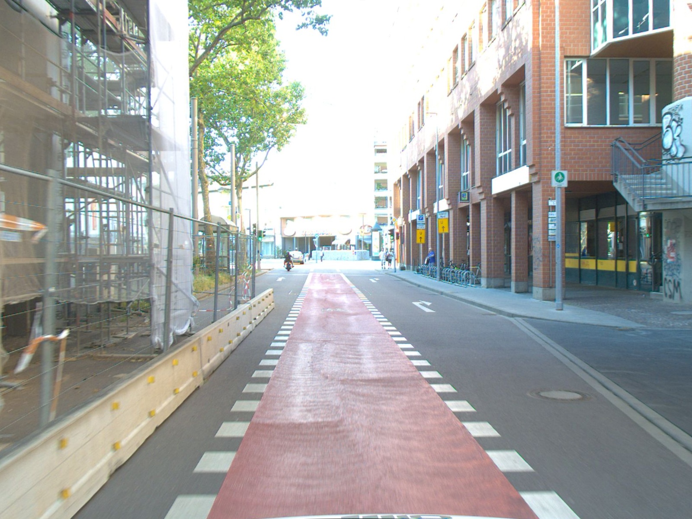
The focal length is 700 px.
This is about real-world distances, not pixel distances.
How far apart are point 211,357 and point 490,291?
18.1 meters

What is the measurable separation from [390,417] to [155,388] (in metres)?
2.22

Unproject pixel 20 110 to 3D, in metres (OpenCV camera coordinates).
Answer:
(-3.93, -1.72, 8.52)

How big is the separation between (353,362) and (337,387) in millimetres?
2102

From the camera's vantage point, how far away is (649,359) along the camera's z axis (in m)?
10.1

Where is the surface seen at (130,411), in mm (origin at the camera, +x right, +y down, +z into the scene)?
(-1601, 1076, 5231)

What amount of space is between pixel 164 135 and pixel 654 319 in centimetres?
1136

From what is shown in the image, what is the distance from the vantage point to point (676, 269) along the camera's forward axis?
18.9 m

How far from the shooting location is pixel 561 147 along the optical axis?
60.8 feet

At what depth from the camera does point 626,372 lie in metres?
9.18

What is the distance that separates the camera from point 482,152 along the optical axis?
29429mm

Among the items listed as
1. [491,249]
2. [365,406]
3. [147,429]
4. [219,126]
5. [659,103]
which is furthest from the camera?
[219,126]

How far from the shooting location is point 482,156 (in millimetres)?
29471

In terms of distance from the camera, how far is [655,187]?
19.0m

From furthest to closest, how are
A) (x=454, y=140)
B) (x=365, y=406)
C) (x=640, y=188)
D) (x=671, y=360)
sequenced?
(x=454, y=140)
(x=640, y=188)
(x=671, y=360)
(x=365, y=406)

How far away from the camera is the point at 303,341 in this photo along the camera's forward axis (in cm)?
1257

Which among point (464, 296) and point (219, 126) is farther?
point (219, 126)

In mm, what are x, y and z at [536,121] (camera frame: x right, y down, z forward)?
(6058, -4185, 22084)

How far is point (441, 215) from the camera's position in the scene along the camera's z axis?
3717cm

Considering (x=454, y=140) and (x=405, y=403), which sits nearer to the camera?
(x=405, y=403)

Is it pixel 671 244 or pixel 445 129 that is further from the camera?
pixel 445 129

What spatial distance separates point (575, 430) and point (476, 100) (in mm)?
25349

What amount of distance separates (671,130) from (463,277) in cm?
1373
